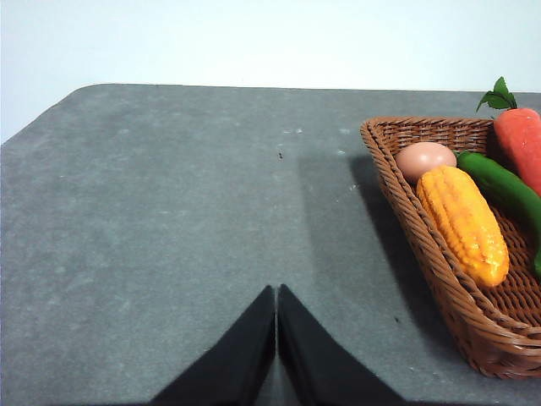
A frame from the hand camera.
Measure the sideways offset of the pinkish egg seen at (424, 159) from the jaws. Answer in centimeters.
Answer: right: 14.6
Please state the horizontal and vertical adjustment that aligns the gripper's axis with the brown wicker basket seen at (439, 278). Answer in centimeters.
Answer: right: 9.1, down: 4.6
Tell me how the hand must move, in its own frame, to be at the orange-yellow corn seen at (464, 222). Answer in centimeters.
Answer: right: 13.1, down: 3.7, forward: 14.5
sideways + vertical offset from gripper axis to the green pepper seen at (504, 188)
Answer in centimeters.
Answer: right: 20.7, down: 4.0
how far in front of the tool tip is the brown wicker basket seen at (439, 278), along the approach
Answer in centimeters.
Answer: 8.6
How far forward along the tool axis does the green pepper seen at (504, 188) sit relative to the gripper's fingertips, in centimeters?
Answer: 23.1
